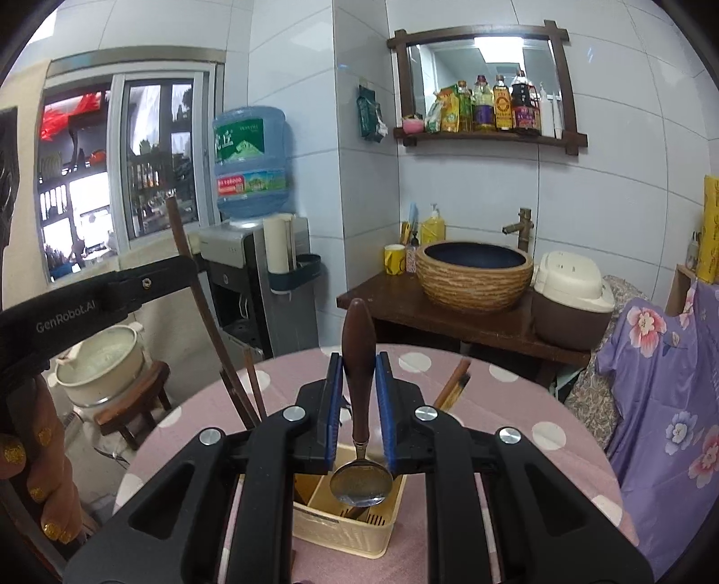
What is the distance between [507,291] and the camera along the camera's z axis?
0.667m

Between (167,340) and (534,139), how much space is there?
1.524m

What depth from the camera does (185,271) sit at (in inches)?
5.08

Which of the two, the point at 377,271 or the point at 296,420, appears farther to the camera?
the point at 377,271

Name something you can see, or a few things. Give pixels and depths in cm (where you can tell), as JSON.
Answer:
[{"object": "pink polka-dot cloth", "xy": [517, 418], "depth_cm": 38.2}, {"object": "stool", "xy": [138, 403], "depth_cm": 41.0}, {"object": "woven basin", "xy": [474, 279], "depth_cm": 66.5}, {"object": "rice cooker", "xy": [571, 297], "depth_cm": 47.4}, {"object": "wooden-handled metal spoon", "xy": [361, 483]}]

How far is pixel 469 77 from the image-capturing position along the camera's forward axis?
30.60 inches

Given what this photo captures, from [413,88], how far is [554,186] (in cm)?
69.4

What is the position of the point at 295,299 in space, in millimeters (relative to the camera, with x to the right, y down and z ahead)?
(-229, 31, 986)

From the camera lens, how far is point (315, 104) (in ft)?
2.527

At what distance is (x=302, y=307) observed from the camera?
1.036m

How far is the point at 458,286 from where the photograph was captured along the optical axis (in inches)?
27.40

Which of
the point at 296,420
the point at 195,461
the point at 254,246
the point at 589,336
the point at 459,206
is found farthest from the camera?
the point at 459,206

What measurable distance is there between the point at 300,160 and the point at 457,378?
92.3 cm

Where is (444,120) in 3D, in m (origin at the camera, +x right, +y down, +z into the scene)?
(0.318, -0.631, 0.844)

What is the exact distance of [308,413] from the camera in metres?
0.077

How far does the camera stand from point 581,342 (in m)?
0.493

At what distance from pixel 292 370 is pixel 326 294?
1.657 feet

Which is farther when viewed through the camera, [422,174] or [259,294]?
[422,174]
